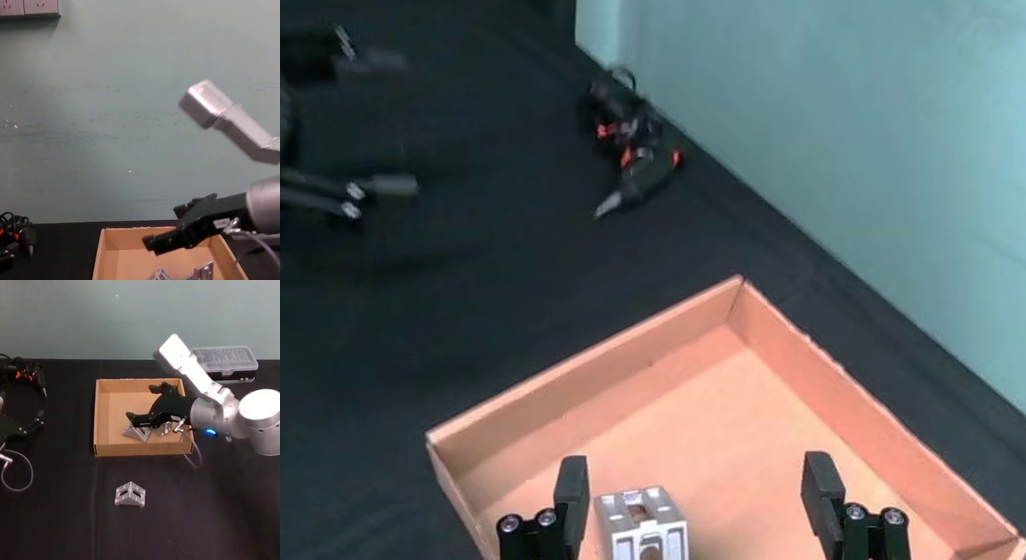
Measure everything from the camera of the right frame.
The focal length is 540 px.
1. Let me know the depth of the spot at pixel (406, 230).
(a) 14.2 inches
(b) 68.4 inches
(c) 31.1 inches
a
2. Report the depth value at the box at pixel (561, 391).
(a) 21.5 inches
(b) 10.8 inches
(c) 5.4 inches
b
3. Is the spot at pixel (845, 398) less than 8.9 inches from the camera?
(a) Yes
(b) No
b
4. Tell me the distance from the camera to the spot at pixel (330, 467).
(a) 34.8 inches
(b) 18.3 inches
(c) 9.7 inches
c
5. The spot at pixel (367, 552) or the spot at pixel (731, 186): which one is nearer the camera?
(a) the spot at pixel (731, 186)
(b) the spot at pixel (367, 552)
b
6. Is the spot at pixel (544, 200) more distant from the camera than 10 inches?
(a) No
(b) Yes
b
